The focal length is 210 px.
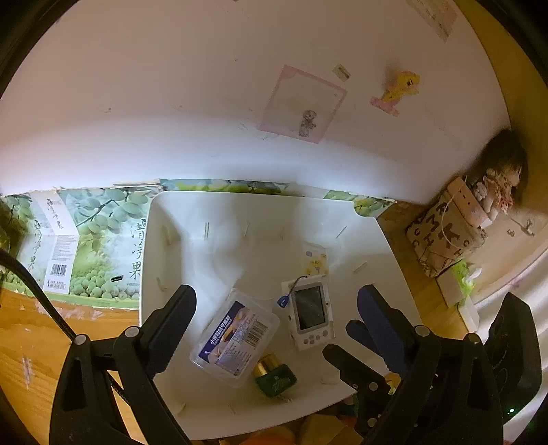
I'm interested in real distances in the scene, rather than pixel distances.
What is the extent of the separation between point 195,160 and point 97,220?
17.0cm

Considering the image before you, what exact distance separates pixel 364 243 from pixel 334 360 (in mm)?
230

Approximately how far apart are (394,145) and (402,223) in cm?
27.2

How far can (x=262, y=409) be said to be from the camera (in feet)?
0.508

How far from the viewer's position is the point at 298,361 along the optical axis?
0.223m

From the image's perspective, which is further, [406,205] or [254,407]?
[406,205]

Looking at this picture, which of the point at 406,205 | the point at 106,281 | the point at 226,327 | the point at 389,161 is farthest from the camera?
the point at 406,205

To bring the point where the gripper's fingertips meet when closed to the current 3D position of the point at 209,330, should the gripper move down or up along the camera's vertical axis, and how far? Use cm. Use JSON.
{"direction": "down", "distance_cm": 6.1}

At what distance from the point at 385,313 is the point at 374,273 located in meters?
0.247

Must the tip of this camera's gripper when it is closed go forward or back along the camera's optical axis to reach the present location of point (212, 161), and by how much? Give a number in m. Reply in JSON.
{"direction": "forward", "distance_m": 0.071}

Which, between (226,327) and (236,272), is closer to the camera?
(226,327)

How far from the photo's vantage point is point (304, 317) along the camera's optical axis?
0.232 metres

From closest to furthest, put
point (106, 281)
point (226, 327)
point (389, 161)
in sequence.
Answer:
point (226, 327), point (106, 281), point (389, 161)

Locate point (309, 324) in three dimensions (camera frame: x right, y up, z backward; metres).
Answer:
(0.041, -0.114, -0.231)

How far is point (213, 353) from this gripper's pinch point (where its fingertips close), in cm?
10.2

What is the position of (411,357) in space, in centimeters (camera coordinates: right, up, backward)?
(5.0, -4.7, -5.4)

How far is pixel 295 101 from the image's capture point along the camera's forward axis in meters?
0.169

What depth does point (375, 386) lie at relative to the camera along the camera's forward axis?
97 mm

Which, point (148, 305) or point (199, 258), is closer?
point (148, 305)

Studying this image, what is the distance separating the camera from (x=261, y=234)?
31.3 cm

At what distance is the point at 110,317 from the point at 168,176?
18.4cm

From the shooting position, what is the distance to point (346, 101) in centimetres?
17.6

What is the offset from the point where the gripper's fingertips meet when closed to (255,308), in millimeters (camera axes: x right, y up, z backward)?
(-19, -45, -69)

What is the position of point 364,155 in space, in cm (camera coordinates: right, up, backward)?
(11.5, 9.5, -24.1)

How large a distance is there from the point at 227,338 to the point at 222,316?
2.2 centimetres

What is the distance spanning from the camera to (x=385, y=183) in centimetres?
30.0

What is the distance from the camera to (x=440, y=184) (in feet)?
1.128
